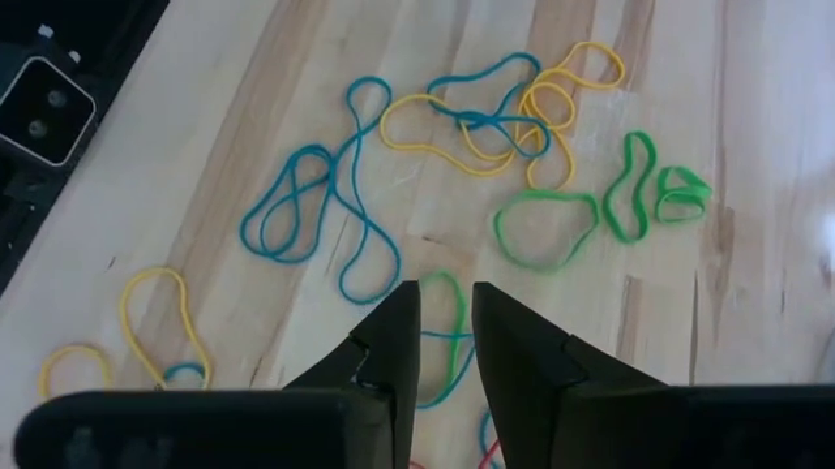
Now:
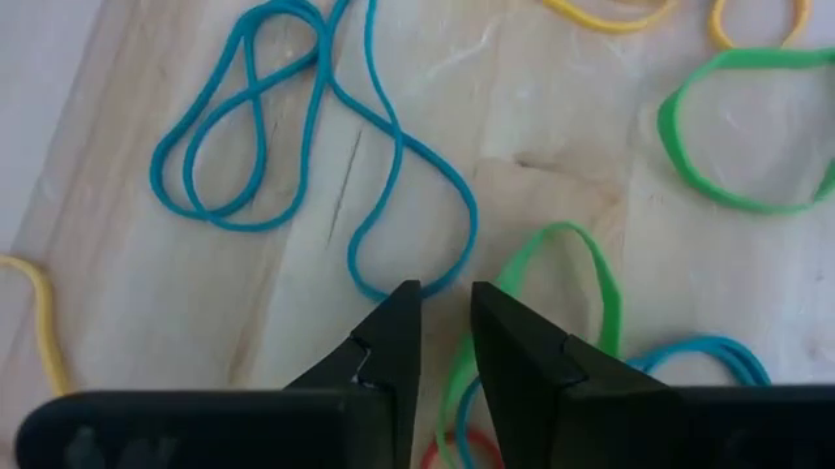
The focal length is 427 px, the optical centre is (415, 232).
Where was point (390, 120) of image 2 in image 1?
[362, 212]
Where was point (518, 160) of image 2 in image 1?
[424, 237]
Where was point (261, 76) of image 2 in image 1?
[298, 186]
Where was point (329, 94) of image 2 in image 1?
[333, 196]
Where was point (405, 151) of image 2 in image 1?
[369, 228]
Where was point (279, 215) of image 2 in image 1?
[303, 256]
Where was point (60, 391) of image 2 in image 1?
[190, 337]
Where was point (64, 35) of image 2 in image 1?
[195, 155]
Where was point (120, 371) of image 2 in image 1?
[219, 329]
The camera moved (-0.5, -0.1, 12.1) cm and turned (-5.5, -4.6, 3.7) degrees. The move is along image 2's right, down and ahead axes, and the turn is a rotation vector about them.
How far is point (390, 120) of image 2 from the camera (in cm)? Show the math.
In image 1: (362, 212)
Lens distortion: small
Corrected for the turn = (362, 212) rotated by (5.5, 4.6, -3.7) degrees = (394, 173)
Shift in y = 173 - 120 = 53 px
Pixels from centre = 173 - 232 = -59 px
Depth = (focal length · move down - pixels from centre · move ahead) / shift = (427 · (-0.1) - (-59) · 12.1) / 53 = (-42.7 - (-713.9)) / 53 = 671.2 / 53 = 12.7 cm
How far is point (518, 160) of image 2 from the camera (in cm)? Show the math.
In image 1: (424, 237)
Lens distortion: small
Corrected for the turn = (424, 237) rotated by (5.5, 4.6, -3.7) degrees = (458, 194)
Shift in x = 458 - 518 = -60 px
Pixels from centre = 458 - 415 = 43 px
Depth = (focal length · move right - pixels from centre · move ahead) / shift = (427 · (-0.5) - 43 · 12.1) / (-60) = (-213.5 - 520.3) / (-60) = -733.8 / (-60) = 12.2 cm
